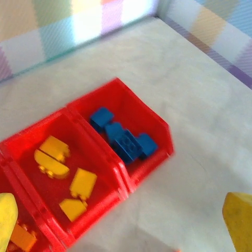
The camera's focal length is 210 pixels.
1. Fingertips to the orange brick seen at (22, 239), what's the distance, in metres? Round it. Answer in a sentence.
The Euclidean distance from the gripper fingertips to the orange brick seen at (22, 239) is 0.25 m.
